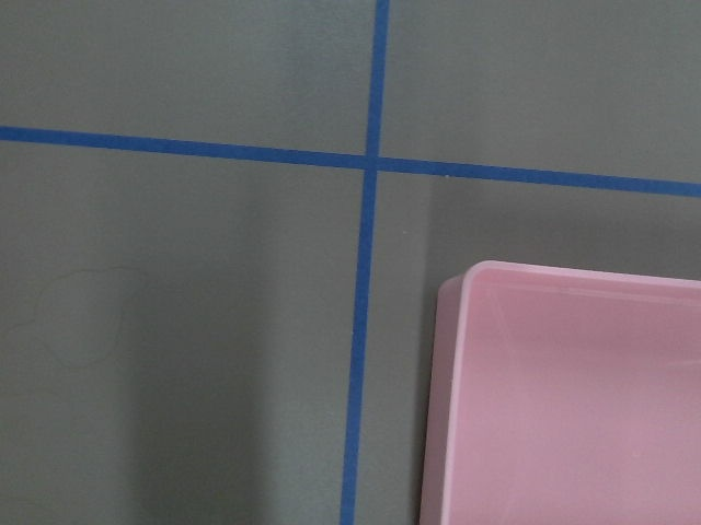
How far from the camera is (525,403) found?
369 mm

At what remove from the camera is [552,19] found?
0.381 meters

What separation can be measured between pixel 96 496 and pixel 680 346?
1.433 feet

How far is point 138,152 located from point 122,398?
0.577 ft

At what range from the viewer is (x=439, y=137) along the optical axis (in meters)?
0.374

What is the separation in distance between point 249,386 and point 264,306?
0.191 ft

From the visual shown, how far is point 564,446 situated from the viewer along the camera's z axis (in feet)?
1.212

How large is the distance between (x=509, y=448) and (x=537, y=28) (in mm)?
313

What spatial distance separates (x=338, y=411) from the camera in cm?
36.5

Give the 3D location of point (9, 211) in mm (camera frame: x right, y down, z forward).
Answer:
(-243, -35, 358)

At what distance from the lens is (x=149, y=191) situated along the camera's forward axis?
363 mm

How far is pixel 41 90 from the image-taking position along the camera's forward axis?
36.1cm

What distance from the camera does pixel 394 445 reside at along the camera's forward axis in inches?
14.41

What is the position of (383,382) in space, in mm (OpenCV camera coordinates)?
(23, 88, 367)

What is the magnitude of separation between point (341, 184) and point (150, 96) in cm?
15.1

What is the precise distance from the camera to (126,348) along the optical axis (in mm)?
359

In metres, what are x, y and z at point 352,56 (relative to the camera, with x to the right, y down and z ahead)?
(0.000, -0.151, 0.372)

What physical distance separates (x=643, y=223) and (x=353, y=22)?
263 millimetres
